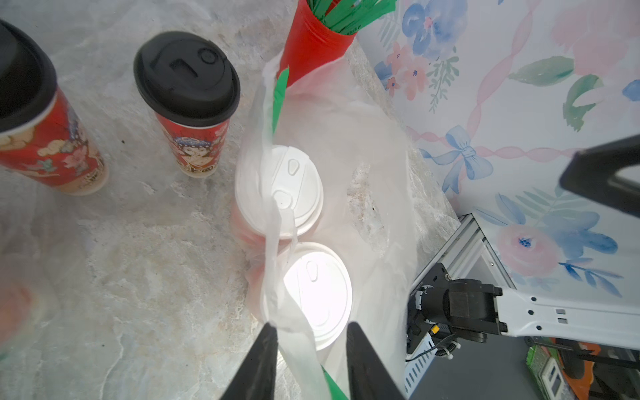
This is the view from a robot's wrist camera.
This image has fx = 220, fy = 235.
1. Viewing this image upside down (turned, not mirrored), which side of the red printed cup at pixel [52, 160] is the red straw cup at pixel [314, 46] on, right or left?
Left
2. If the arm must stay on the far side of the red printed cup at pixel [52, 160] from the red straw cup at pixel [314, 46], which side of the red printed cup at pixel [52, 160] should it be on, left or right?
Left
3. Rebuilding this photo as paper cutout layers, should the red printed cup at pixel [52, 160] be placed behind the red straw cup at pixel [314, 46]?
No
4. With two side-by-side cameras at this spot, which would have the smaller pixel offset between views: the red printed cup at pixel [52, 160] or the red straw cup at pixel [314, 46]?
The red straw cup
